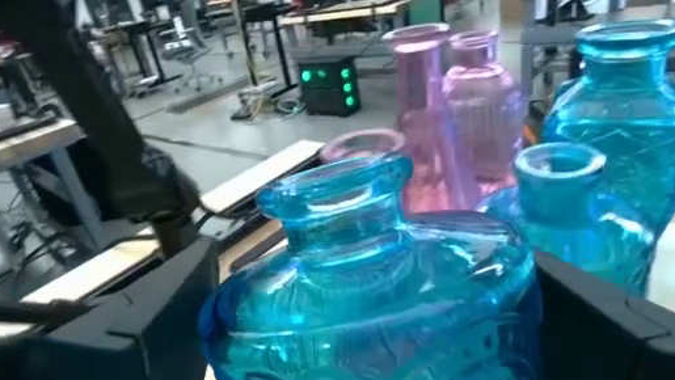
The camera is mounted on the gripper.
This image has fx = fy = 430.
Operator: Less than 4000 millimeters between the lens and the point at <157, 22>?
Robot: no
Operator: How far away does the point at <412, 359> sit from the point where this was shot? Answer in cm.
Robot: roughly 7.2 centimeters
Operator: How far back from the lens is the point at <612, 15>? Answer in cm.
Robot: roughly 283.4 centimeters
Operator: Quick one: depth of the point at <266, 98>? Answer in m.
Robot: roughly 4.212 meters
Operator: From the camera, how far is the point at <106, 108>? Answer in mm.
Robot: roughly 427 millimeters
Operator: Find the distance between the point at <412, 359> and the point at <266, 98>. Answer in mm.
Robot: roughly 4302 millimeters
